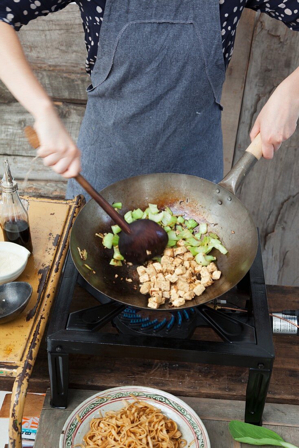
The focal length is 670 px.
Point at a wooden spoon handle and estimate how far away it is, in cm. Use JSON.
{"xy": [85, 186], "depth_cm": 118.2}
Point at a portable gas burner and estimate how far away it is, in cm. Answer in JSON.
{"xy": [167, 333], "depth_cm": 118.9}
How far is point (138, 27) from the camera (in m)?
1.356
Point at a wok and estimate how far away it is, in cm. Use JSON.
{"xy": [180, 203], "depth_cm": 137.1}
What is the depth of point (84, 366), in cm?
129.8
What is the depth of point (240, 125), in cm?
184.6
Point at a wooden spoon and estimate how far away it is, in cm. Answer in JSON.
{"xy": [133, 233], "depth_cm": 125.5}
